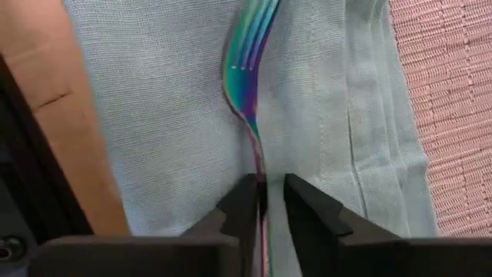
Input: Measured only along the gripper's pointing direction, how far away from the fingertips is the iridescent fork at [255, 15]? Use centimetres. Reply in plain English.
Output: Counting only the direction the gripper points, the iridescent fork at [255, 15] is ahead of the jaw tips by 1.3 cm.
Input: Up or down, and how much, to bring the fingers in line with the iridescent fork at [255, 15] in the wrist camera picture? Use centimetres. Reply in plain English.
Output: The gripper's vertical error to the iridescent fork at [255, 15], expressed in its own frame, is 6.9 cm up.
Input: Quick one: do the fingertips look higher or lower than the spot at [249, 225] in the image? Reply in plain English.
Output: In the image, the fingertips appear higher than the spot at [249, 225].
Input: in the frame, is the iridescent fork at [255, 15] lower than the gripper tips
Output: No.
